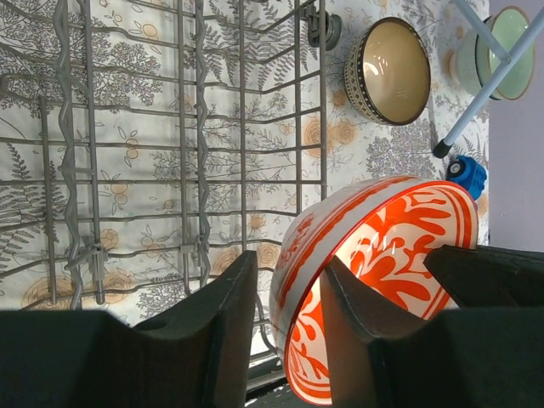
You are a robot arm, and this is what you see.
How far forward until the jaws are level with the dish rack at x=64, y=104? Only counting the approach direction, the dish rack at x=64, y=104 is forward of the fingertip plane by 15.1 cm.
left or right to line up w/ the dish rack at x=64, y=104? To bring the tool in line with the dish rack at x=64, y=104, nudge it left.
